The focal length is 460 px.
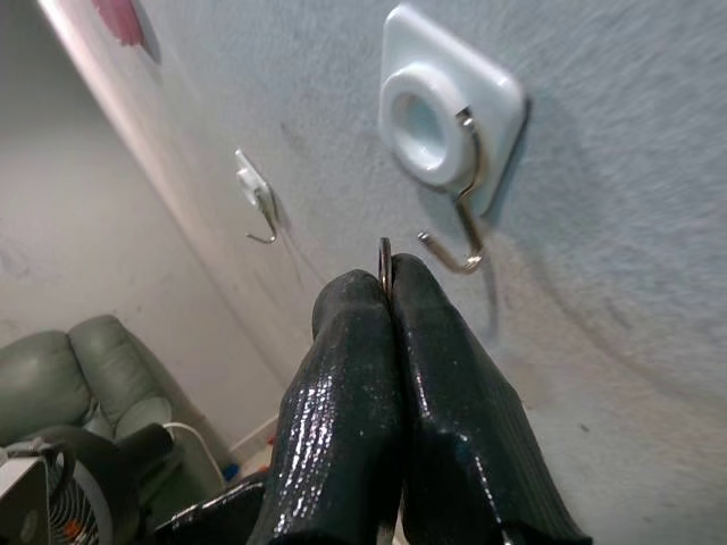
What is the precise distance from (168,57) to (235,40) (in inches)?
8.21

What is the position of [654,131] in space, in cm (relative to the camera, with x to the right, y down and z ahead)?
(5.3, -2.3, 8.1)

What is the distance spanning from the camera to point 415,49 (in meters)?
0.116

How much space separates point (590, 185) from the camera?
0.325ft

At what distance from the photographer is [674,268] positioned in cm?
9.3

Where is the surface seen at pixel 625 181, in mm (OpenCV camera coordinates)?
(53, -16, 91)

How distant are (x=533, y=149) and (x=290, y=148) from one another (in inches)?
6.53

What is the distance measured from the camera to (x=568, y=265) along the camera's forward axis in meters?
0.118

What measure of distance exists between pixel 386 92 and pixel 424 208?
0.047 m

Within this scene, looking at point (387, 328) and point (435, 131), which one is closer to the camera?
point (387, 328)

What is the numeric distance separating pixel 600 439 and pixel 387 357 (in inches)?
4.70

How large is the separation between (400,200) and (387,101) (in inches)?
1.99

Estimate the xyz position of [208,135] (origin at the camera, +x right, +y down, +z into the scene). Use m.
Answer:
(-0.138, -0.115, 0.420)

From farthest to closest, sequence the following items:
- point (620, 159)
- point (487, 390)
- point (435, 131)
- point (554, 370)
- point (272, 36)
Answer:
point (272, 36)
point (554, 370)
point (435, 131)
point (620, 159)
point (487, 390)

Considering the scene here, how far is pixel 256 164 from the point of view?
332mm

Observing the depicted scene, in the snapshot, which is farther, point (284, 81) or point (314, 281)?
point (314, 281)

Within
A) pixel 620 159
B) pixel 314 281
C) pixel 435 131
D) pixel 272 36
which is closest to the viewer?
pixel 620 159

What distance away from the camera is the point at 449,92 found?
0.110m

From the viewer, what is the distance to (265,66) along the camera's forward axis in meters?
0.217

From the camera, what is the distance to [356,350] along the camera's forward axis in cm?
6.5

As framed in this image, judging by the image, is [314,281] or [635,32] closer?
[635,32]

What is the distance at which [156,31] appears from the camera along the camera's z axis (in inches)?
15.22
